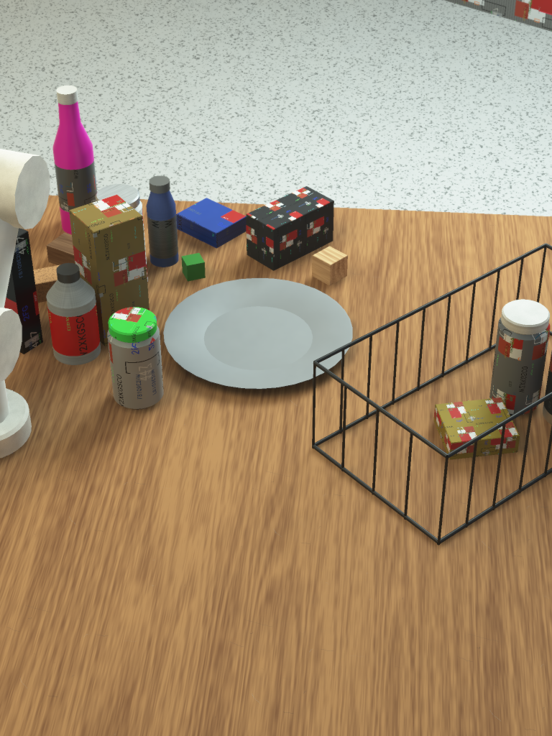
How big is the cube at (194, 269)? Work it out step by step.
Real size ≈ 3.7 cm
Edge pixels: (191, 254), (196, 279)
Apparent size = √((196 - 191)² + (279 - 254)²) = 25 px
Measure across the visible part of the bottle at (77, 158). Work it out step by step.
Real size ≈ 5.9 cm
Edge pixels: (54, 161), (93, 157)
Apparent size = √((93 - 54)² + (161 - 157)²) = 39 px
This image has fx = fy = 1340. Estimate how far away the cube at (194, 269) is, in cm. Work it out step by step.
Depth = focal length × real size / apparent size = 1340 × 3.7 / 25 = 198.3 cm
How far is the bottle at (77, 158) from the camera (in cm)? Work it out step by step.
Depth = focal length × real size / apparent size = 1340 × 5.9 / 39 = 202.7 cm
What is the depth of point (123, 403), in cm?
173.5
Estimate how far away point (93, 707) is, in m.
1.36
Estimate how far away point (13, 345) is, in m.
1.62
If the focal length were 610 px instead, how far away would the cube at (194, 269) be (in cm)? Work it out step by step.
Depth = focal length × real size / apparent size = 610 × 3.7 / 25 = 90.3 cm
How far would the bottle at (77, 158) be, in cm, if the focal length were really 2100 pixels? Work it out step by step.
Depth = focal length × real size / apparent size = 2100 × 5.9 / 39 = 317.7 cm
